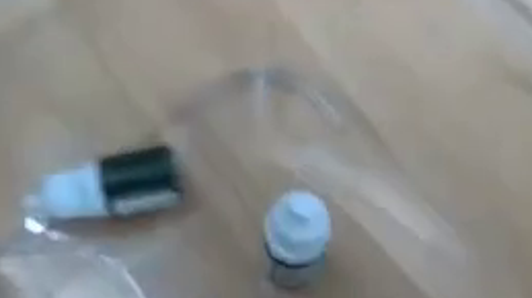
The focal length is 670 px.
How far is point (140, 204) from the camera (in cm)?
20.8
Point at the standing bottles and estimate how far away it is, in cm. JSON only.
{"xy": [294, 233], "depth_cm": 17.7}
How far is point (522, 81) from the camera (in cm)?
23.9
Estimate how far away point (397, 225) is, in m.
0.22
